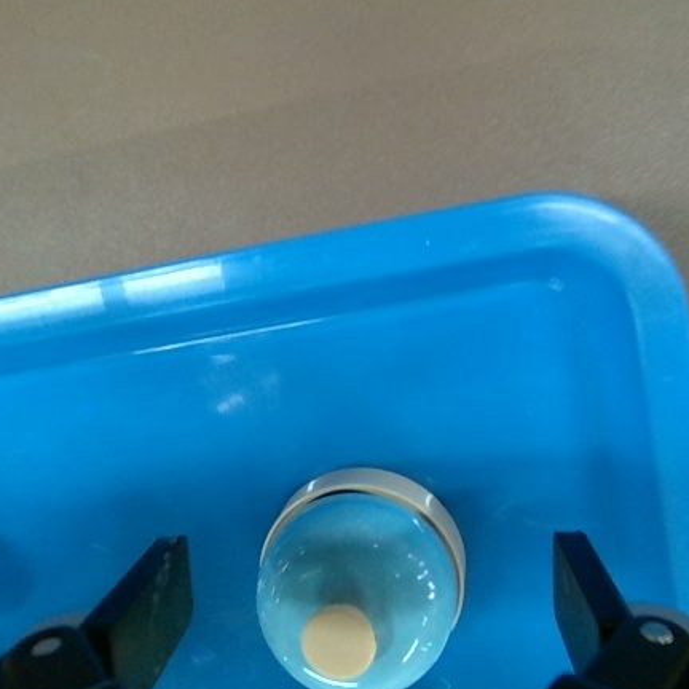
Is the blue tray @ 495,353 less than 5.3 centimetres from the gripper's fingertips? No.
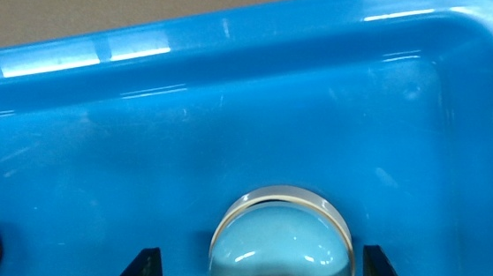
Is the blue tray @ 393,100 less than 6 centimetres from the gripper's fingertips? No.
